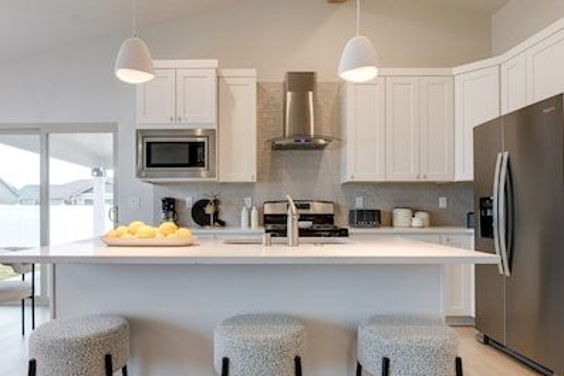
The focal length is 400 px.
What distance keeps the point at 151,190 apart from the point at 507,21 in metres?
4.02

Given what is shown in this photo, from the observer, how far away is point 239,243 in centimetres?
218

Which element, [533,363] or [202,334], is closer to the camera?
[202,334]

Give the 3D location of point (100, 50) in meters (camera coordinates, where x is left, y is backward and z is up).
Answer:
(1.96, -4.16, 1.46)

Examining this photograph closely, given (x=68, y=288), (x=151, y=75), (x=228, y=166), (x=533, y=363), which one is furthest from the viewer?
(x=228, y=166)

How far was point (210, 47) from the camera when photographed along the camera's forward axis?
4.26 m

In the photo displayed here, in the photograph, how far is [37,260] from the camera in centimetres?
143

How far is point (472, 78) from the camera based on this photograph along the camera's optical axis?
3960mm

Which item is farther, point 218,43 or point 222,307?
point 218,43

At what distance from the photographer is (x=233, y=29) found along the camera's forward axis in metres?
4.30

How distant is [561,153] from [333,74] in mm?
2354

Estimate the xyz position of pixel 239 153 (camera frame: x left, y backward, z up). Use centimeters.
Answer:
(44, -391, 33)

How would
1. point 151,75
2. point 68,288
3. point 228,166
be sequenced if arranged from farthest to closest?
point 228,166
point 151,75
point 68,288

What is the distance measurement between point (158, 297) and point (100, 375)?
437 mm

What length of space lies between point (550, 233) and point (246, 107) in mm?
2639

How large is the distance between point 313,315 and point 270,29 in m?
3.40

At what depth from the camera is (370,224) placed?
4.17 meters

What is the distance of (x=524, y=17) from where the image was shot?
13.4 feet

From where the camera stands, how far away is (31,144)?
4.16 metres

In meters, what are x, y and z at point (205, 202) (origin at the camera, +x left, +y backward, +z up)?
(0.83, -4.11, -0.16)

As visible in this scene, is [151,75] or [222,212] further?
[222,212]

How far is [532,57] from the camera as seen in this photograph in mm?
3340

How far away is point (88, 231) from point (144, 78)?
2.59 m
